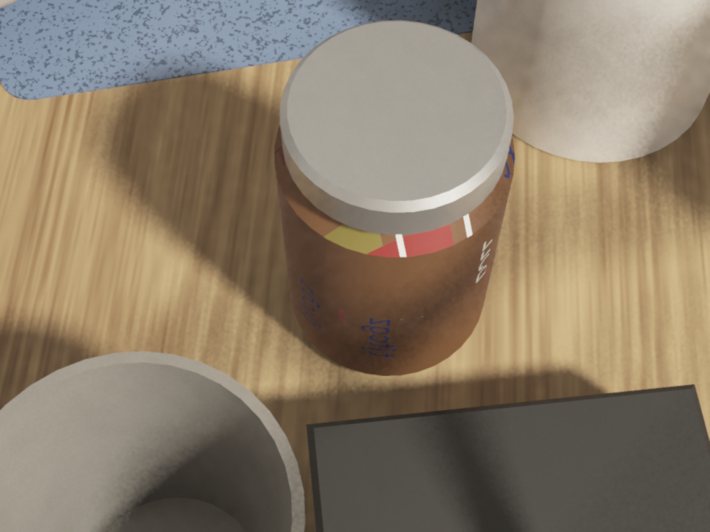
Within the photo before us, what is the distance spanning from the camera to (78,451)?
30.1 cm

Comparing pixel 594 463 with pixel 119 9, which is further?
pixel 119 9

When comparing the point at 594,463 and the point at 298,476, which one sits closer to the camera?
the point at 298,476

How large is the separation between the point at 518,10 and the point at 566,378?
0.388ft

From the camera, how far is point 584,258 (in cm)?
38.2

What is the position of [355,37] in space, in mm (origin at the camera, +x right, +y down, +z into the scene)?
(0, -60, 292)

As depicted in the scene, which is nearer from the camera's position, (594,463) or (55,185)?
(594,463)

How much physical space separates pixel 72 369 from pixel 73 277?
10.6 cm

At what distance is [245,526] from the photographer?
33.3 centimetres

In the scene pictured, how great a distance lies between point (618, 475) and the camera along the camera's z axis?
0.992 ft

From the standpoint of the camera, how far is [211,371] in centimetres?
27.8

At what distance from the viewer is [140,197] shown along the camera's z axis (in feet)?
1.291

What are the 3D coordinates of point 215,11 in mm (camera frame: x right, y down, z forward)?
(-54, -98, 431)

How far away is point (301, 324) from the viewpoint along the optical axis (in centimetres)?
36.0

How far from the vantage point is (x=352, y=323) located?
1.067 feet

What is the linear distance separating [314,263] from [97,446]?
77 millimetres

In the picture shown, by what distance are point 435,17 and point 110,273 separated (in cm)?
15.8
